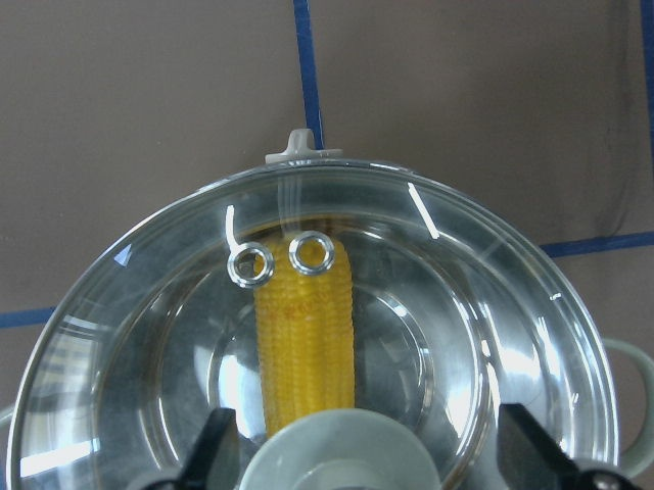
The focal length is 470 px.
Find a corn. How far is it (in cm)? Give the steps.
Position in the image: (305, 334)
Edges: (257, 337), (352, 335)
Apparent size = √((352 − 257)² + (337 − 335)²) = 95 px
True size ≈ 4.9 cm
Depth = focal length × true size / apparent size = 470 × 4.9 / 95 = 24.2 cm
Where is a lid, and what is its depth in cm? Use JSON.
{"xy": [471, 326], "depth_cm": 26.0}
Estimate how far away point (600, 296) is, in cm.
33.7
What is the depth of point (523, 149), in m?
0.326
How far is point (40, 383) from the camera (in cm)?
17.9
